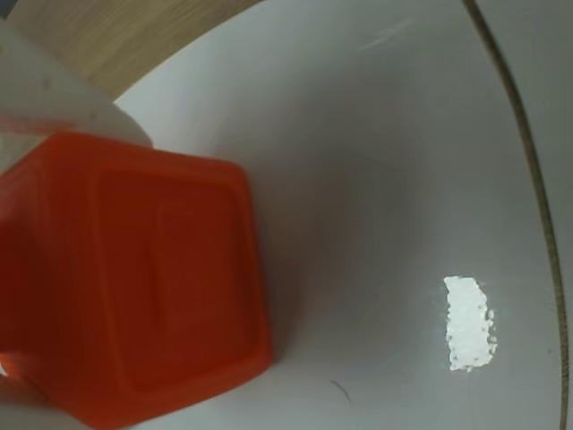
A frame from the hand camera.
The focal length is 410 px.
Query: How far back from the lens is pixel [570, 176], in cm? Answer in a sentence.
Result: Pixel [570, 176] has a depth from the camera of 8.3 cm.
